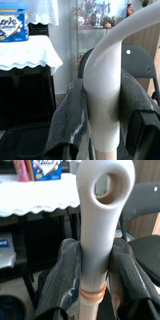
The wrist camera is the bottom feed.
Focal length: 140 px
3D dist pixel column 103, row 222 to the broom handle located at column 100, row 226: 0.3 cm
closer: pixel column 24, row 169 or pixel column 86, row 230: Pixel column 86, row 230
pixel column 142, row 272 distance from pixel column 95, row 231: 3.0 cm
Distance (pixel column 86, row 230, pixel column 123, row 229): 65.3 cm
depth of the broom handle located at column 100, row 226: 7.0 cm
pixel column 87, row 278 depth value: 9.6 cm
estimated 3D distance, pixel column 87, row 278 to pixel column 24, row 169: 57.0 cm
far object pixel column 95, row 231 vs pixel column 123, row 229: Pixel column 123, row 229
